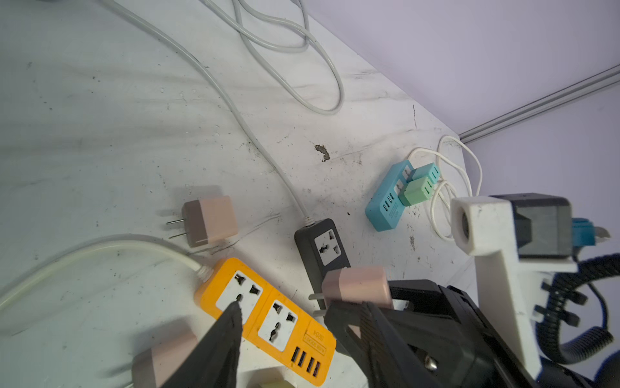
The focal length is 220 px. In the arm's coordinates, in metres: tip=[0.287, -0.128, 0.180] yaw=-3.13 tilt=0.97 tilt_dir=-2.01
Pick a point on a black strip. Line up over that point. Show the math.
Black strip: at (321, 248)
Going straight down, the gripper lands at: (222, 299)
Offset right in the image: about 0.117 m
Offset up in the image: about 0.050 m
Image right, in the arm's axes = (cos(yaw), sin(yaw)) = (cos(-3.13), sin(-3.13)) = (-1.000, -0.012)
Image up, in the arm's axes = (-sin(yaw), cos(yaw)) = (0.012, -1.000)
Move = offset right * image right + offset up * image up = 0.117 * (-1.000, -0.012) + 0.050 * (0.012, -1.000) = (-0.116, -0.051) m
New position = tip + move = (0.287, -0.128) + (-0.116, -0.051) = (0.171, -0.179) m
Distance to move = sqrt((-0.116)^2 + (-0.051)^2) = 0.127 m
Already lined up (within 0.02 m)? 0.127 >= 0.02, so no
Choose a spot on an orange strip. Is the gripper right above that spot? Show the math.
Orange strip: at (268, 308)
Going straight down, the gripper lands at: (222, 299)
Offset right in the image: about 0.046 m
Offset up in the image: about -0.011 m
Image right, in the arm's axes = (cos(yaw), sin(yaw)) = (cos(-3.13), sin(-3.13)) = (-1.000, -0.012)
Image up, in the arm's axes = (-sin(yaw), cos(yaw)) = (0.012, -1.000)
Move = offset right * image right + offset up * image up = 0.046 * (-1.000, -0.012) + (-0.011) * (0.012, -1.000) = (-0.046, 0.010) m
New position = tip + move = (0.287, -0.128) + (-0.046, 0.010) = (0.241, -0.118) m
Distance to move = sqrt((-0.046)^2 + 0.010^2) = 0.047 m
Lined up (within 0.02 m)? 0.047 >= 0.02, so no
